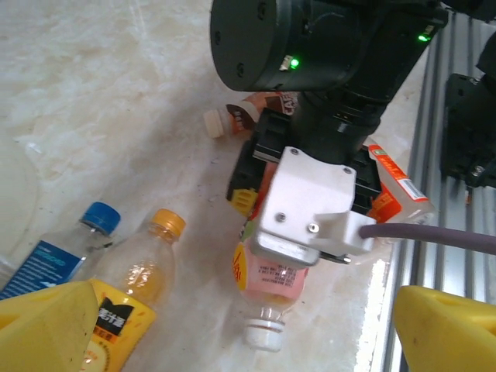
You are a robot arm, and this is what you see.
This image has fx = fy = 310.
If the orange bottle at x=140, y=283 and the white cap at x=266, y=332 were swept leftward together in the camera's view, which of the white cap at x=266, y=332 or the orange bottle at x=140, y=283 would be at the back, liable to be bumped from behind?
A) the orange bottle
B) the white cap

B

Would moving the orange bottle at x=140, y=283 a bit to the left, as the camera sees it, bring it sideways closer to the white cap at x=266, y=332?
A) no
B) yes

A

Someone says the cream cap at x=214, y=123 is farther from the camera than the orange bottle at x=140, y=283. Are they right?
A) no
B) yes

B

